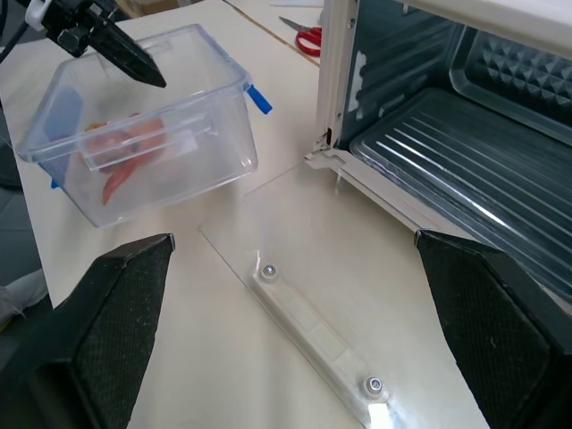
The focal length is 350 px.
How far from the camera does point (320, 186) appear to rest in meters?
0.351

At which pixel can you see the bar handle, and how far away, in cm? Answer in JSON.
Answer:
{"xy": [313, 332], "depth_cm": 25.3}

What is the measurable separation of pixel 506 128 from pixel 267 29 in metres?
0.418

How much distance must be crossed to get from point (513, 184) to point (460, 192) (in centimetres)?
4.6

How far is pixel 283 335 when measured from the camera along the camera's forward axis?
0.259 meters

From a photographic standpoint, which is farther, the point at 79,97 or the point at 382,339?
the point at 79,97

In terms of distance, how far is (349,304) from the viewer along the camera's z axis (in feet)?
0.882

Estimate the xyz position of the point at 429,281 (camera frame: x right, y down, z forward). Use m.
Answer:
(0.040, 0.019, 0.096)

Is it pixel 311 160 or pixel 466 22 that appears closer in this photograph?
pixel 466 22

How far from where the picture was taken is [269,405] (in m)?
0.230

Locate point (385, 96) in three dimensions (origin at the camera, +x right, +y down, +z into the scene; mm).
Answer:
(99, -111, 332)

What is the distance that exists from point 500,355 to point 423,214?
224 mm

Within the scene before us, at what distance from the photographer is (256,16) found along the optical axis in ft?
2.063

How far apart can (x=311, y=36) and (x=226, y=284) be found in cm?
43.4

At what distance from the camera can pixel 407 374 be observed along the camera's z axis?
0.234 meters

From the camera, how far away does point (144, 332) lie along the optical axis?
7.9 cm

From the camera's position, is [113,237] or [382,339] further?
[113,237]

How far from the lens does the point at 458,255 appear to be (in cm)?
8.0
